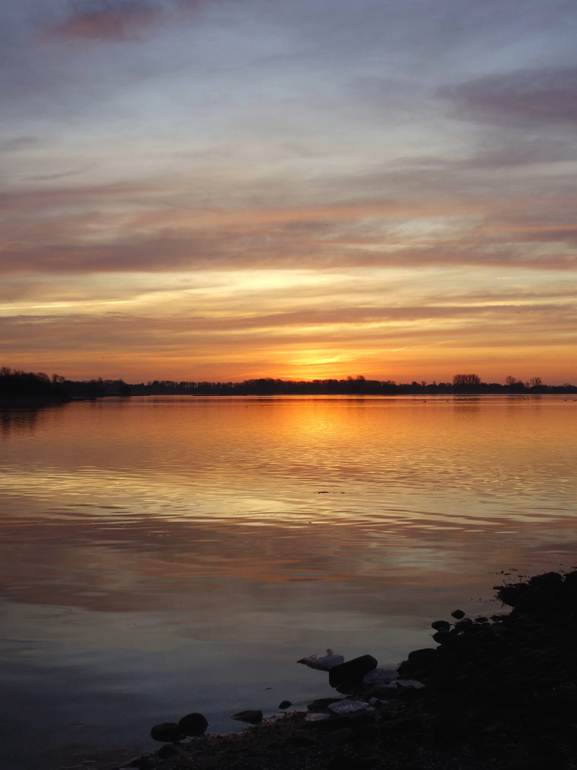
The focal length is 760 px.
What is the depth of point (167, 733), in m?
7.564
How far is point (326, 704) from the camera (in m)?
8.305
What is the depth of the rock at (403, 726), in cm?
749.2
